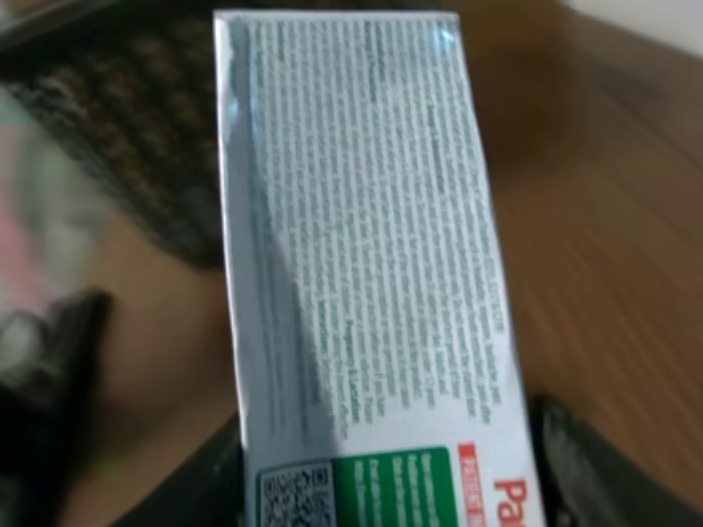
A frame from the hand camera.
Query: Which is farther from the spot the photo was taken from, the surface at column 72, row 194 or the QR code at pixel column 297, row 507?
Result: the surface at column 72, row 194
